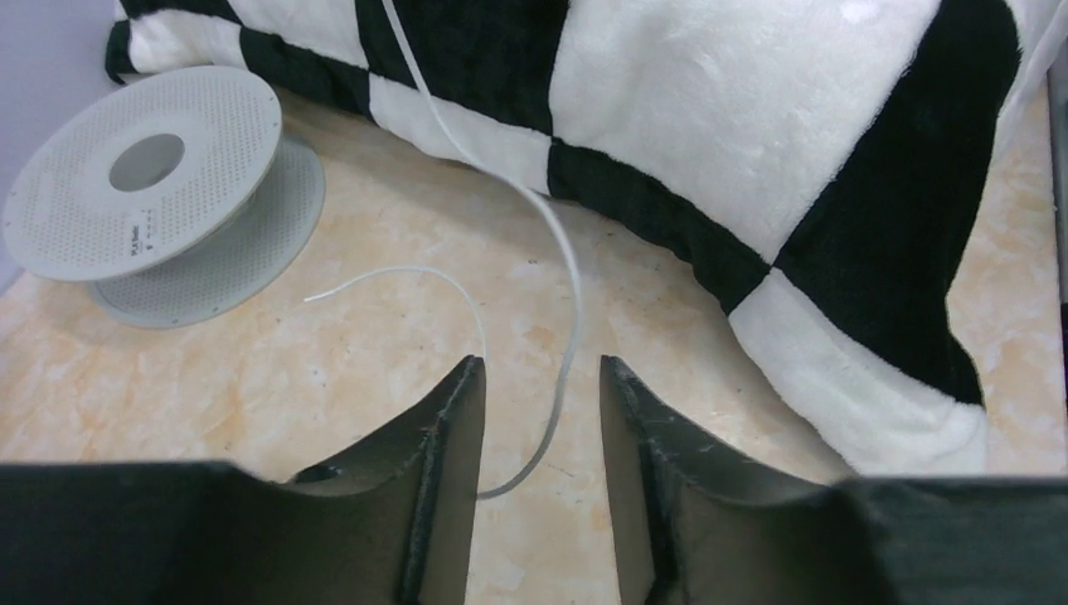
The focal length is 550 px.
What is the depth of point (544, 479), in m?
0.297
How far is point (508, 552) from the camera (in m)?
0.281
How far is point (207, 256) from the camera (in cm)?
41.1
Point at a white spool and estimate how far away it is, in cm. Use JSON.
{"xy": [165, 201], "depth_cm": 35.3}
